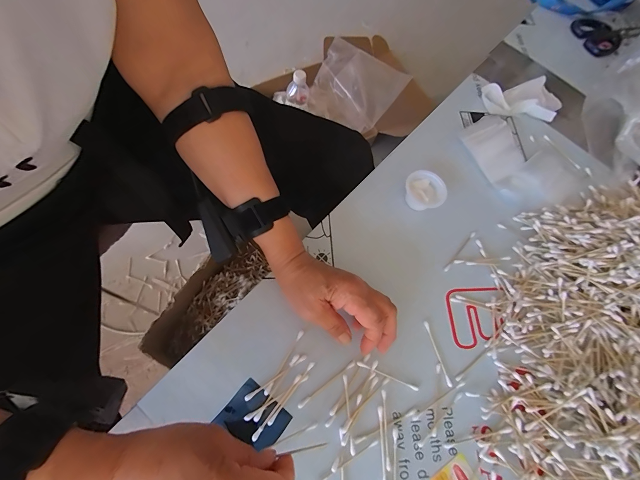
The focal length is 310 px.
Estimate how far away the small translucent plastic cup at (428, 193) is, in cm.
41.2
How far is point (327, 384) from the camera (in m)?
0.32
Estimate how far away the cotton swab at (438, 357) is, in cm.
35.0
